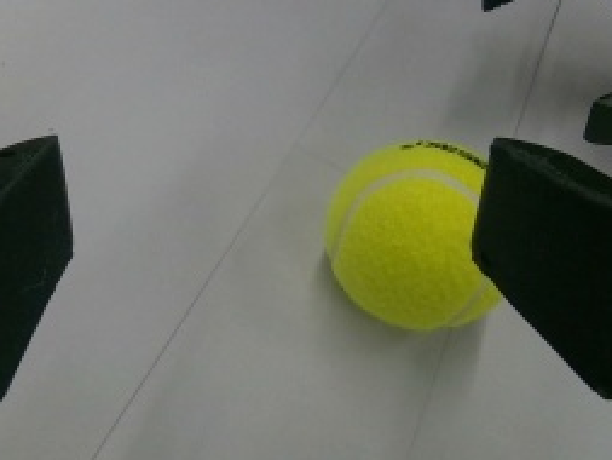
the surface at (x=603, y=412) to the surface at (x=71, y=78) straight line = 26.4 cm.
the white table at (x=90, y=42) distance from lens = 24.4 cm.
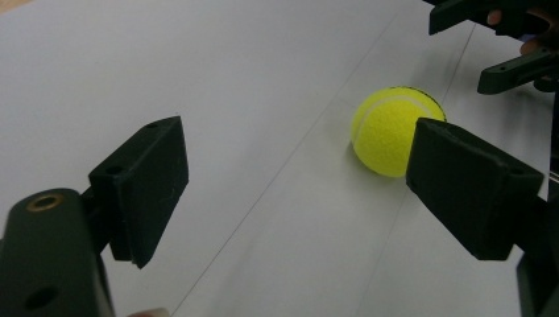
the ball at (x=393, y=131) to the surface at (x=256, y=239) straight line = 11.5 cm.
the ball at (x=393, y=131) distance from lens = 18.7 cm.
